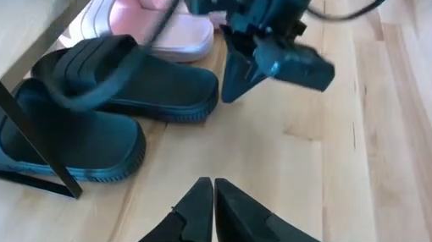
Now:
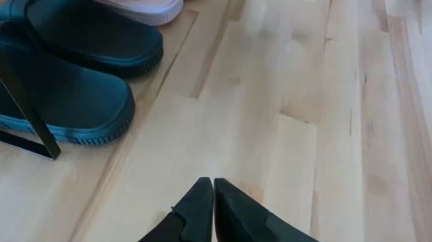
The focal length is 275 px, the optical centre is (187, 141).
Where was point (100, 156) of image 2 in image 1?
[118, 193]
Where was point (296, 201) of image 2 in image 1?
[306, 219]
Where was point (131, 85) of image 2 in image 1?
[141, 120]
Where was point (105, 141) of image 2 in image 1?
[121, 178]
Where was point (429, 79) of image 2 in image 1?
[430, 83]
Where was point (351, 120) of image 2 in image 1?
[354, 133]
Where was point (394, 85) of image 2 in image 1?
[395, 93]
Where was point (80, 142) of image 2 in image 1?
[98, 181]
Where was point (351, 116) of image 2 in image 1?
[355, 129]
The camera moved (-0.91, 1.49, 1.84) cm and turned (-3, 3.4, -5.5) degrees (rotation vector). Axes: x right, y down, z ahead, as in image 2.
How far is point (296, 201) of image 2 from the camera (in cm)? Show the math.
In image 1: (306, 219)
Lens distortion: small
With the camera's turn undone = (306, 219) rotated by (3, -3.4, 5.5) degrees = (279, 212)
Disparity in x = 279 − 296 = -17 px
Pixels from centre = 279 − 187 = 92 px
Depth = (focal length × move right − pixels from centre × move ahead) ÷ disparity = (275 × (-0.91) − 92 × 1.84) ÷ (-17) = (-250.25 − 169.28) ÷ (-17) = -419.53 ÷ (-17) = 24.7 cm
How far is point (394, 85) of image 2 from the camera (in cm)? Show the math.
In image 1: (395, 93)
Lens distortion: small
With the camera's turn undone = (395, 93) rotated by (3, -3.4, 5.5) degrees = (376, 99)
Disparity in x = 376 − 394 = -18 px
Pixels from centre = 376 − 187 = 189 px
Depth = (focal length × move right − pixels from centre × move ahead) ÷ disparity = (275 × (-0.91) − 189 × 1.84) ÷ (-18) = (-250.25 − 347.76) ÷ (-18) = -598.01 ÷ (-18) = 33.2 cm
